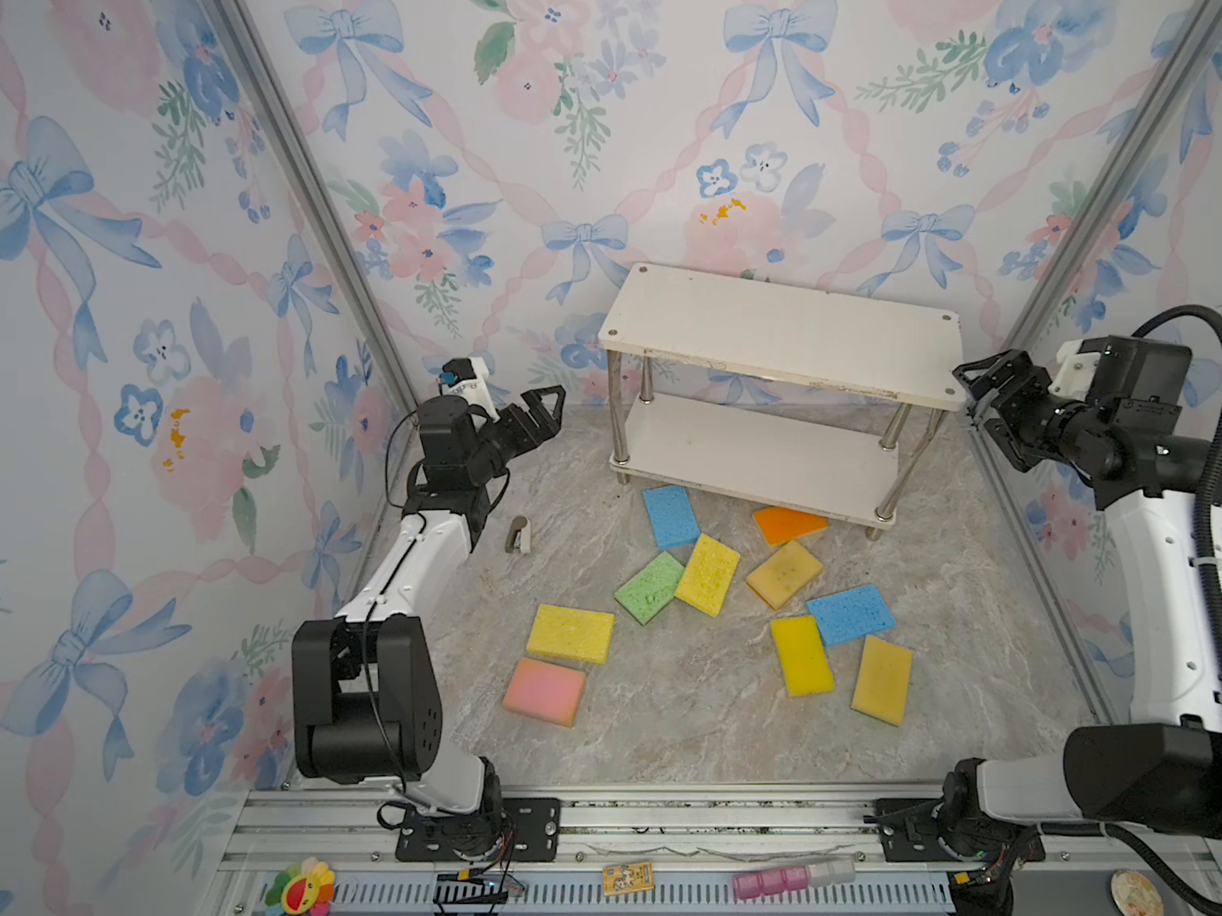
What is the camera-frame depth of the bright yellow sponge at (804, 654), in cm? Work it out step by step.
Edges: (793, 615), (814, 693)
Real span ≈ 11.5 cm
Span in the image = √((814 − 793)² + (693 − 615)²) = 81 px
Focal length ≈ 590 px
Depth = focal length × real span ÷ span in the image = 590 × 11.5 ÷ 81 = 83.8 cm
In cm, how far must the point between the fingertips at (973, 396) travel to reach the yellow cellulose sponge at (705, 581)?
47.2
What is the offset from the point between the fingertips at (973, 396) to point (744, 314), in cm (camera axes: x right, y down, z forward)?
-26.6, -13.8, 14.0
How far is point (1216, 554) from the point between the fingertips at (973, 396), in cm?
33.4
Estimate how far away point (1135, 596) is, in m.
0.468
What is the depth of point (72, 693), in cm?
53.7
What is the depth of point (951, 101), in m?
0.827
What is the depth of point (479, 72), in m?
0.801
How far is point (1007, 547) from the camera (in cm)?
103.3
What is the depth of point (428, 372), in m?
1.194
